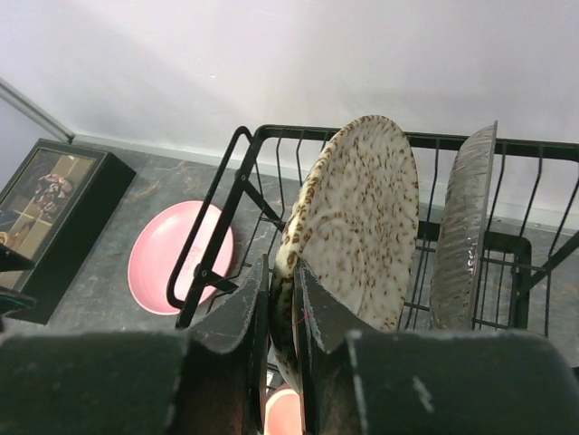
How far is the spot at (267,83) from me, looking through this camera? approximately 0.463 m
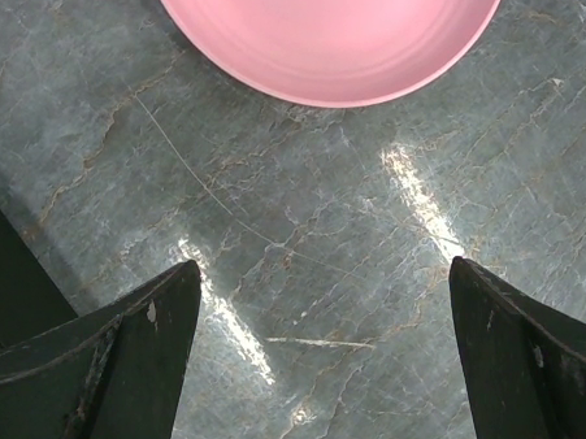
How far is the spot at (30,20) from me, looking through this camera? approximately 0.270 m
